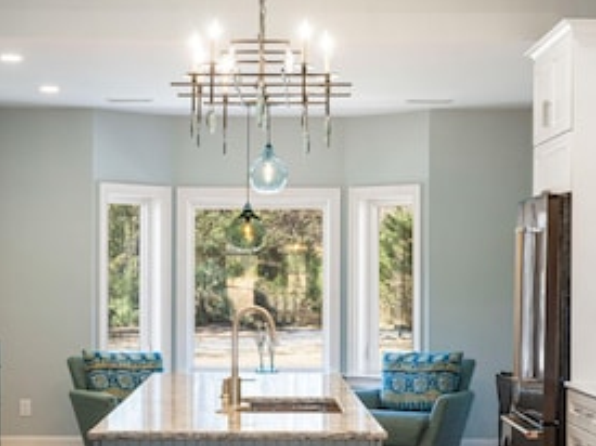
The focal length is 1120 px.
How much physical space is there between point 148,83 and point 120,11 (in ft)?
6.86

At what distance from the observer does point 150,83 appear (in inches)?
306

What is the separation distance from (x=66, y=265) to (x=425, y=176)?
2.91 m

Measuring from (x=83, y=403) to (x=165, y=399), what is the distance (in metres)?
3.24

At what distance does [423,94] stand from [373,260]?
68.2 inches

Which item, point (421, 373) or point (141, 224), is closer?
point (421, 373)

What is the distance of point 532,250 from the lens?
5.24 metres

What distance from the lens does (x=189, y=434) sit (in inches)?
139

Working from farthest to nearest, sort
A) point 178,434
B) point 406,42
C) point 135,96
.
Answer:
point 135,96 → point 406,42 → point 178,434

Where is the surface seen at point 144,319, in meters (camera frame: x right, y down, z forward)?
(-1.27, 0.80, 9.29)

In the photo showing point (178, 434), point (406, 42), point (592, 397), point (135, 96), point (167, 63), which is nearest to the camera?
point (178, 434)

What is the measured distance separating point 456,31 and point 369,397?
3147mm

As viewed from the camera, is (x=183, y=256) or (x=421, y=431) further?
(x=183, y=256)

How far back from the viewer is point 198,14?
5.69 metres

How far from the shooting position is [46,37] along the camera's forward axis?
18.7ft

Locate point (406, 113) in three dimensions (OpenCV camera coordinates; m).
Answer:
(0.87, -0.87, 8.98)

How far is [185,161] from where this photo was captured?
30.8ft

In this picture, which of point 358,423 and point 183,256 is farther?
point 183,256

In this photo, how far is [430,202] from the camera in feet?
28.6

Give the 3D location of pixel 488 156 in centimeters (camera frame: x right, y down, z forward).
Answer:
(150, -52, 874)

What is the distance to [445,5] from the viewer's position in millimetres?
5653

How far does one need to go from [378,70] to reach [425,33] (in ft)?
5.31

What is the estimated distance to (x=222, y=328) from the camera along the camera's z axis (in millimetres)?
9555
